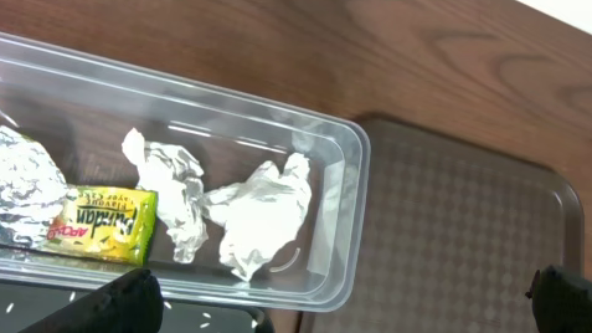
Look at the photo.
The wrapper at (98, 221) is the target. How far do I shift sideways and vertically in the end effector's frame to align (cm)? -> left 18.6, then down 11.3
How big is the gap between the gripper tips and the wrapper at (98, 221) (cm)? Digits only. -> 28.0
